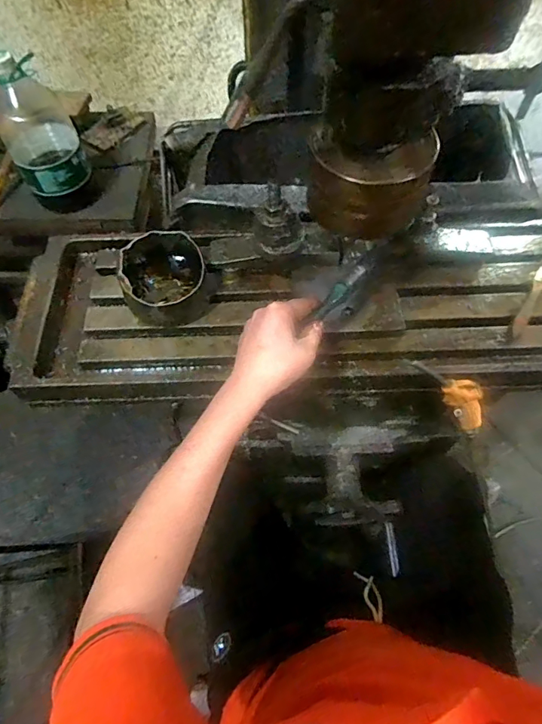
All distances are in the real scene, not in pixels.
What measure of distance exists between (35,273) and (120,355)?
0.190 meters

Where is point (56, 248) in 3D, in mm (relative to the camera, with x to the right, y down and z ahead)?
(-304, -160, 626)

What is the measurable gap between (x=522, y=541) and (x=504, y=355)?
1.021 meters

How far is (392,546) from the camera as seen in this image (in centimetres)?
64.9

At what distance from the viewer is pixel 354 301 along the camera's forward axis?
55.3cm

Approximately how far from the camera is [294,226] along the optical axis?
536 millimetres

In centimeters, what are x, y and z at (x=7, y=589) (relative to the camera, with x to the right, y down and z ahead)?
(-71.8, 62.1, 119.6)

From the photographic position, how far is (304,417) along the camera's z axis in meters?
0.669

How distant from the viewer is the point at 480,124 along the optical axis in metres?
0.759

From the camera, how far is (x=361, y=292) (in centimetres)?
55.6

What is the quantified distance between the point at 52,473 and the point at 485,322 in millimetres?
1329

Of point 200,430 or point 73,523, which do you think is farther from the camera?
point 73,523

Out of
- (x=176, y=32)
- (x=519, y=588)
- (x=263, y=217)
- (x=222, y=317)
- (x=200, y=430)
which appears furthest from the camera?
(x=176, y=32)

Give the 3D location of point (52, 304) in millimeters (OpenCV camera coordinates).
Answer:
(-296, -78, 598)

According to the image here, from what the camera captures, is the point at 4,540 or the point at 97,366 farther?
the point at 4,540

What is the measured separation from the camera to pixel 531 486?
4.366 feet

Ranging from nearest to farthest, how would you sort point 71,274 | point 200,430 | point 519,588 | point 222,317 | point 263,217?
point 200,430
point 263,217
point 222,317
point 71,274
point 519,588

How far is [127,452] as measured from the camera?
1395mm

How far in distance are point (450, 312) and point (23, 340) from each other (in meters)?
0.544

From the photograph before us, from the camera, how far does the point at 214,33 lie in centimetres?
139.9

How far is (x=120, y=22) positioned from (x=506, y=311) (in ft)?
4.831

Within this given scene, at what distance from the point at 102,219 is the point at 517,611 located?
164.6 cm

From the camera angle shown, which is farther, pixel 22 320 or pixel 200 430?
pixel 22 320
